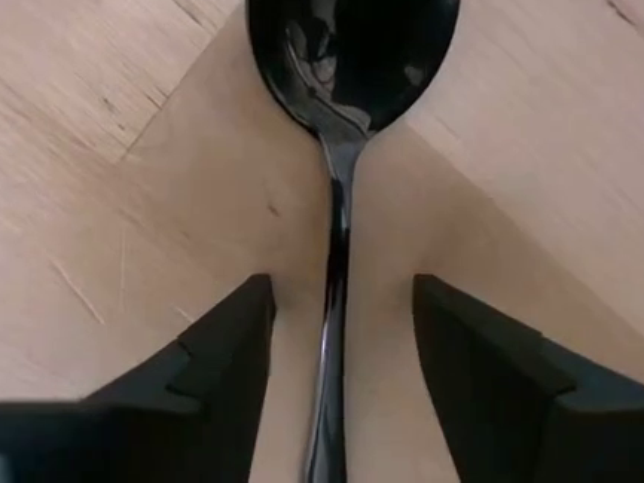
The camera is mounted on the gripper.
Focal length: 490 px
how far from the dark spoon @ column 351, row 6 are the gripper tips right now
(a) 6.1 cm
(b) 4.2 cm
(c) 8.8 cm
(a) 6.1 cm
